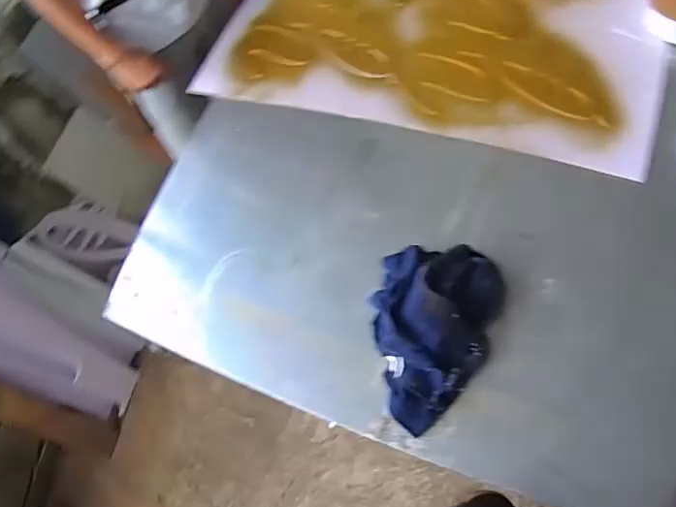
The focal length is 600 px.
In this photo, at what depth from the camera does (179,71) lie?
4.106 ft

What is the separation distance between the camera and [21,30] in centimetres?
142.6

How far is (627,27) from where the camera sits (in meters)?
0.969

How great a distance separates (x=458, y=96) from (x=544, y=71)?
162mm

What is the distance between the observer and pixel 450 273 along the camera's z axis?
81.3 centimetres

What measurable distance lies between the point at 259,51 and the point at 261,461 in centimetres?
112.9

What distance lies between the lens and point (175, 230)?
3.681 ft

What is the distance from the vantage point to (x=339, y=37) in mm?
1163

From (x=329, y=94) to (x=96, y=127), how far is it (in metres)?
0.930

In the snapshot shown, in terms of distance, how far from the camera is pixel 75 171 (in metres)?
1.668

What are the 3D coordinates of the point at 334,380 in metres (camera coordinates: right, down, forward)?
(-0.007, 0.193, 0.903)

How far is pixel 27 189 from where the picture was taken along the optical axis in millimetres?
1538

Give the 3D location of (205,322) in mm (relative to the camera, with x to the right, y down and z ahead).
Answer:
(-231, 116, 1013)

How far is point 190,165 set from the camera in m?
1.176

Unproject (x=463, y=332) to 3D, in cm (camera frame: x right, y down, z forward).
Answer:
(17.2, 10.8, 80.3)

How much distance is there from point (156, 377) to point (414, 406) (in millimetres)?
1328

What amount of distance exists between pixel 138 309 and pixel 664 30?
3.591 feet
